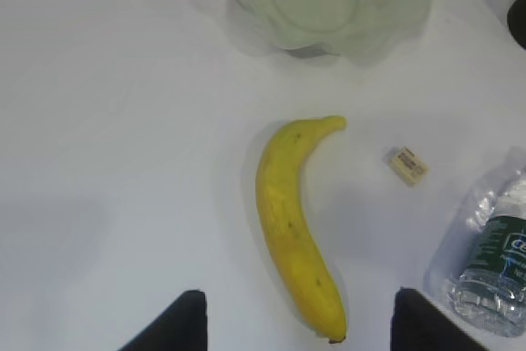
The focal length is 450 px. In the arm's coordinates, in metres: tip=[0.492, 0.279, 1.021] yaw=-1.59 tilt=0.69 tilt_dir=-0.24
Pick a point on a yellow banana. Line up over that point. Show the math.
Yellow banana: at (294, 251)
Where the gripper would land: (239, 335)
Gap right in the picture ≈ 0.037 m
Gap up in the picture ≈ 0.061 m
Picture right, in the arm's axes = (cos(yaw), sin(yaw)) = (cos(-1.59), sin(-1.59)) = (-0.019, -1.000)
Picture up, in the arm's axes = (-sin(yaw), cos(yaw)) = (1.000, -0.019)
Move = gap right × picture right + gap up × picture up = 0.037 × (-0.019, -1.000) + 0.061 × (1.000, -0.019) = (0.060, -0.038) m
New position = tip + move = (0.492, 0.279) + (0.060, -0.038) = (0.552, 0.241) m
Distance to move = √(0.060² + (-0.038)²) = 0.071 m
Lined up to begin with (within 0.02 m)? 0.071 ≥ 0.02, so no
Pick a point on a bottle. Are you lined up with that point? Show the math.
Bottle: at (497, 292)
Where the gripper would land: (239, 335)
Gap right in the picture ≈ 0.186 m
Gap up in the picture ≈ 0.032 m
Picture right, in the arm's axes = (cos(yaw), sin(yaw)) = (cos(-1.59), sin(-1.59)) = (-0.019, -1.000)
Picture up, in the arm's axes = (-sin(yaw), cos(yaw)) = (1.000, -0.019)
Move = gap right × picture right + gap up × picture up = 0.186 × (-0.019, -1.000) + 0.032 × (1.000, -0.019) = (0.028, -0.187) m
New position = tip + move = (0.492, 0.279) + (0.028, -0.187) = (0.520, 0.092) m
Distance to move = √(0.028² + (-0.187)²) = 0.189 m
Lined up (within 0.02 m)? 0.189 ≥ 0.02, so no
